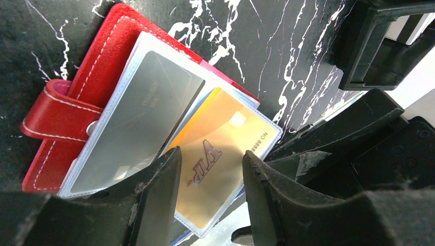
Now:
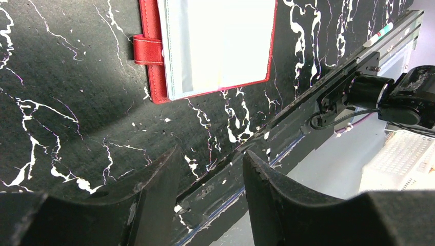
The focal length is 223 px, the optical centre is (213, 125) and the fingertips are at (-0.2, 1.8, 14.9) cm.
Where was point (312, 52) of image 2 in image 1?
[284, 121]
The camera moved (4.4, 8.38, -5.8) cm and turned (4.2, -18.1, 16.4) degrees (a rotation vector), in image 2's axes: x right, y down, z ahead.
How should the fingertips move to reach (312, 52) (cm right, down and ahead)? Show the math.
In image 1: (284, 121)
Lens distortion: small
Without the rotation = (284, 121) rotated by (-4.2, 18.1, -16.4) degrees = (370, 103)
Shift in x = 370 - 312 = 58 px
Pixels from centre = 370 - 213 = 157 px
Depth = (focal length × move right - pixels from centre × move ahead) / shift = (223 × 4.4 - 157 × (-5.8)) / 58 = (981.2 - (-910.6)) / 58 = 1891.8 / 58 = 32.6 cm
Right of the camera ≈ 14.6 cm
Down from the camera ≈ -10.8 cm
Offset = (right, down, depth) - fingertips = (14.6, -10.8, 32.6) - (-0.2, 1.8, 14.9) = (14.8, -12.6, 17.7) cm
If I closed now, would that point be between the fingertips? no
